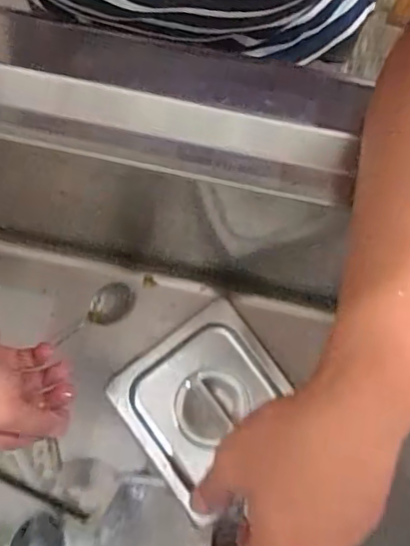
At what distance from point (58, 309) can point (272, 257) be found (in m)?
0.256

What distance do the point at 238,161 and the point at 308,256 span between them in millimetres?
318

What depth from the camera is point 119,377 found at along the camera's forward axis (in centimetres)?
59.7

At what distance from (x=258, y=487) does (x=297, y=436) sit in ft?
0.122

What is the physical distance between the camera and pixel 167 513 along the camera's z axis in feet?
1.927

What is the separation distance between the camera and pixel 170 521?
0.585m

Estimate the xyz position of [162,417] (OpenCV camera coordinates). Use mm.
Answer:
(-44, 148, 594)

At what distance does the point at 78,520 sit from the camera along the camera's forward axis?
58.4 cm

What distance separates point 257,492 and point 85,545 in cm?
35.6

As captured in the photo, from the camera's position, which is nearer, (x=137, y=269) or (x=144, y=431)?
(x=144, y=431)

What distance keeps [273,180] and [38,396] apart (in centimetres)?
26.9

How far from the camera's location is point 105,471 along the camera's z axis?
59.8cm

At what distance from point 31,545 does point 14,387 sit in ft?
0.817

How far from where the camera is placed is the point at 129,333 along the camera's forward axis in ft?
2.082

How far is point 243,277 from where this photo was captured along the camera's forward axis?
0.629 m

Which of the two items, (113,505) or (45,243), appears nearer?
(113,505)

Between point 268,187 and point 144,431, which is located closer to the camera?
point 268,187

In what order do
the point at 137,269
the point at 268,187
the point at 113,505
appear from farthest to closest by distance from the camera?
1. the point at 137,269
2. the point at 113,505
3. the point at 268,187

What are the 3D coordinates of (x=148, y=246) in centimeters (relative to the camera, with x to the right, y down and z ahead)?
(-6.8, -3.3, 66.5)

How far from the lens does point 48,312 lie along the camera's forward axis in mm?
637

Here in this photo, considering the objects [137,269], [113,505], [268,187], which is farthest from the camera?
[137,269]

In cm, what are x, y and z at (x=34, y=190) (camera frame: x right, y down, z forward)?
(-20.8, -10.1, 67.9)

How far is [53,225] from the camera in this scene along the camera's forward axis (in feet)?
2.199
